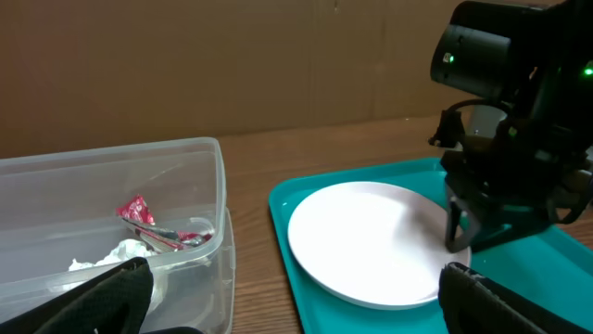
Robot, how far forward along the gripper's axis is the teal serving tray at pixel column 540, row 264 from your fingertips in inches?
=> 6.3
What's the distance between the gripper's fingertips and the plate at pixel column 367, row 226 in inches?
=> 10.8
How far left or right should I steer the arm to line up with the teal serving tray in inches? Count right as positive.
=> 9.9
